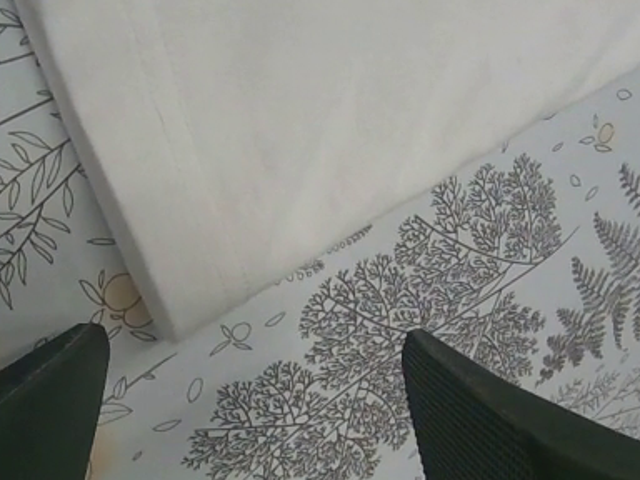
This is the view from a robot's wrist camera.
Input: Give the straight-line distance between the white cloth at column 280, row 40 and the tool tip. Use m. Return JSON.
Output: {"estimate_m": 0.07}
